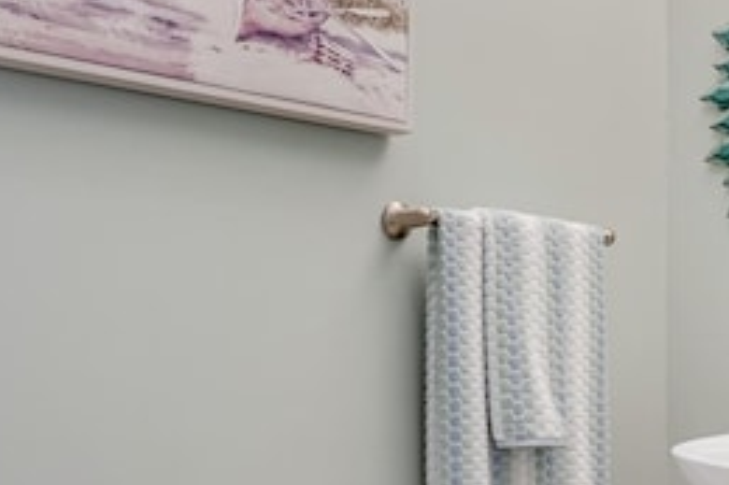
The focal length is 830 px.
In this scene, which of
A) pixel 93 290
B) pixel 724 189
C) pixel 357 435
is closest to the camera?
pixel 93 290

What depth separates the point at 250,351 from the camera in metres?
1.11

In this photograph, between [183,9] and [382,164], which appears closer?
[183,9]

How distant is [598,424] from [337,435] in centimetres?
45

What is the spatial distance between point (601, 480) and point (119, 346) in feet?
2.64

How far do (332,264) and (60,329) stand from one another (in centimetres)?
40

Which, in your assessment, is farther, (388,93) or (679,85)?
(679,85)

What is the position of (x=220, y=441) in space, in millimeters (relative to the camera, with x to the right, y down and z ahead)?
(-194, 268, 1071)

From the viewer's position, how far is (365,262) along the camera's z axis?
1241 millimetres

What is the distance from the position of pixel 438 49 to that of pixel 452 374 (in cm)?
52

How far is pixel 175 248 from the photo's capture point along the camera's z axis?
1.06 meters

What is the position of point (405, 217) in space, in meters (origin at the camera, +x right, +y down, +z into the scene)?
(0.06, -0.03, 1.24)

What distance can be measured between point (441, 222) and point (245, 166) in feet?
0.97

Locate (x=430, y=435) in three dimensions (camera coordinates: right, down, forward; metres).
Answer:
(0.10, 0.29, 1.20)

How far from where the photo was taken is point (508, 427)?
1180mm

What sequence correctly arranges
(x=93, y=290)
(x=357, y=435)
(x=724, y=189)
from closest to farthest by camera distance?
(x=93, y=290)
(x=357, y=435)
(x=724, y=189)

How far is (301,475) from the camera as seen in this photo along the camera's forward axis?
114 cm

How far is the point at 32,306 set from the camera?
0.95 m

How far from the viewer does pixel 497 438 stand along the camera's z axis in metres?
1.18

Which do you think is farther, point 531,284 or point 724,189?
point 724,189

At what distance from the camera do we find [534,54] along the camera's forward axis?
1486 mm

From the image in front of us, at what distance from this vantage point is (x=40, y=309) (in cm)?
96

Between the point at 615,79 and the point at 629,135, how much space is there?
0.11 meters
